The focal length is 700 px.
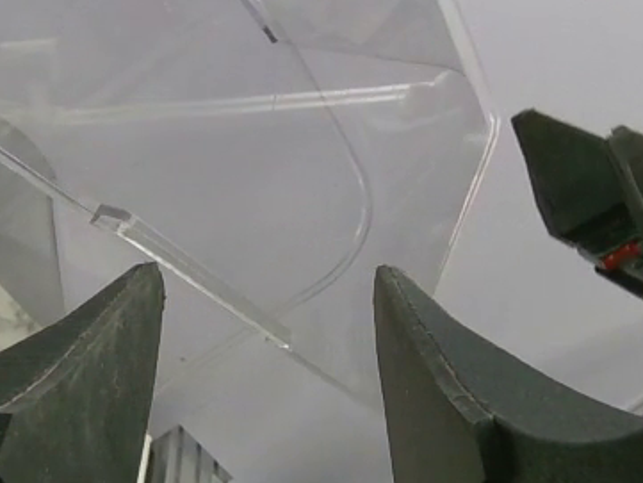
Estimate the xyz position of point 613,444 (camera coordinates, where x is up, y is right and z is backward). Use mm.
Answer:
(-12, 18, -44)

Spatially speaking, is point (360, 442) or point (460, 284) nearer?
point (460, 284)

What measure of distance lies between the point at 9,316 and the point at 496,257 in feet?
1.467

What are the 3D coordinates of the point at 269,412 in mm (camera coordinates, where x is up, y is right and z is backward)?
(-177, -55, -740)

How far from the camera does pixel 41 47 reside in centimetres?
25.8

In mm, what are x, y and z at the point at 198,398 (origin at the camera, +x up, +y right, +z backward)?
(-160, -126, -723)

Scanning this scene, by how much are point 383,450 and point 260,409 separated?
146 millimetres

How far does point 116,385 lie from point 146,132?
0.683 ft

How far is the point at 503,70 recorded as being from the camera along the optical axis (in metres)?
0.614

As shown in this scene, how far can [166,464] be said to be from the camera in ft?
2.241

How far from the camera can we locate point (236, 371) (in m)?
0.716

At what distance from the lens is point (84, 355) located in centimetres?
9.5

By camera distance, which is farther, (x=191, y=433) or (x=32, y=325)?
(x=191, y=433)

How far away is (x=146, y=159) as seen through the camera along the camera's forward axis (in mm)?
307

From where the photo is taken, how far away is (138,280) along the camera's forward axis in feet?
0.429

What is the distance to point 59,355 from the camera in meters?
0.094

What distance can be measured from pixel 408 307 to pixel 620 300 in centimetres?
66.7

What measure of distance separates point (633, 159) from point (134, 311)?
0.246m

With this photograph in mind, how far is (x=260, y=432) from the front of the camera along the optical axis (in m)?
0.749

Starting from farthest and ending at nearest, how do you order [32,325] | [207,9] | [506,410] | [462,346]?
[32,325]
[207,9]
[462,346]
[506,410]

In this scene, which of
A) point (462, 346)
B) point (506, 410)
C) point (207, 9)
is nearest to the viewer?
point (506, 410)

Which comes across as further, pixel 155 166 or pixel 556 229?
pixel 556 229

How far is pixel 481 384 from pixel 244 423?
688 millimetres
